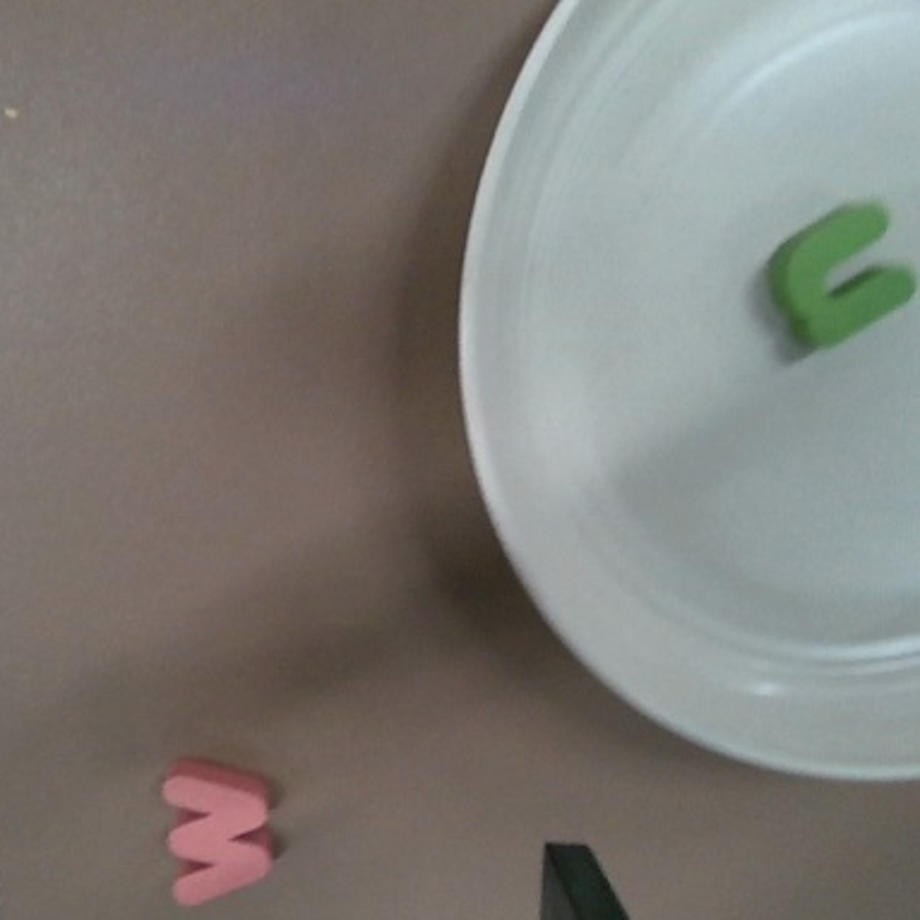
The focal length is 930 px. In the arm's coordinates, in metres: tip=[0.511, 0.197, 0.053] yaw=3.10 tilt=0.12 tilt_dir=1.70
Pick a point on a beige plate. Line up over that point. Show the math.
Beige plate: pixel (909, 642)
Going straight down, the gripper lands at: (284, 717)
Offset right in the image ≈ 0.146 m
Offset up in the image ≈ 0.017 m
Image right, in the arm's axes = (cos(yaw), sin(yaw)) = (cos(3.10), sin(3.10)) = (-0.999, 0.042)
Image up, in the arm's axes = (-sin(yaw), cos(yaw)) = (-0.042, -0.999)
Move = offset right · image right + offset up · image up = 0.146 · (-0.999, 0.042) + 0.017 · (-0.042, -0.999) = (-0.147, -0.011) m
Goal = tip + move = (0.511, 0.197) + (-0.147, -0.011) = (0.364, 0.186) m
Length of the move = √((-0.147)² + (-0.011)²) = 0.147 m
Lined up already (within 0.02 m)? 0.147 ≥ 0.02, so no
